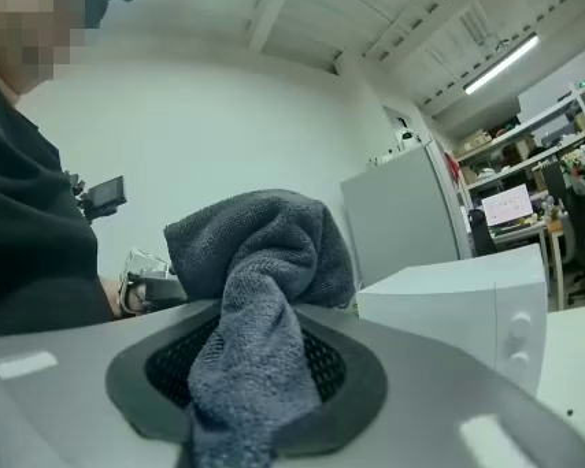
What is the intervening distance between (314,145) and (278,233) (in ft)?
4.039

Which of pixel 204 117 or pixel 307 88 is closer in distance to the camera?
pixel 204 117

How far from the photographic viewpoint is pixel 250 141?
97.8 centimetres

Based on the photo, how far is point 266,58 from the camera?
1231 millimetres

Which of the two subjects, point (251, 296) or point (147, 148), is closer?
point (251, 296)

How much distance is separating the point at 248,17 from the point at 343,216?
155.9 centimetres

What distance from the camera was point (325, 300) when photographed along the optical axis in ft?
0.368

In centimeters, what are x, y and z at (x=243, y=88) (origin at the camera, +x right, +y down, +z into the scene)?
(-28.0, -89.4, 104.7)

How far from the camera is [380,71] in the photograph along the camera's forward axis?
1.663 metres

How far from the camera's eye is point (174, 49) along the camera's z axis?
0.874 meters

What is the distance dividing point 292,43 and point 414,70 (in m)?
1.379

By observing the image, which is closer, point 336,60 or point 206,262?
point 206,262

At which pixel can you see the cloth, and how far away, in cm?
(260, 293), 8.3 cm

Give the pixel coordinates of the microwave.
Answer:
(462,299)

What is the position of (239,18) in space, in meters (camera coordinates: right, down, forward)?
(-0.319, -1.530, 0.962)

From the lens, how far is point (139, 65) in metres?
0.743

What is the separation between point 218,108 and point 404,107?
68.14 inches

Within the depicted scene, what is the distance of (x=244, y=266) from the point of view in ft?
0.305

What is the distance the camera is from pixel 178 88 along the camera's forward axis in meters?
0.844
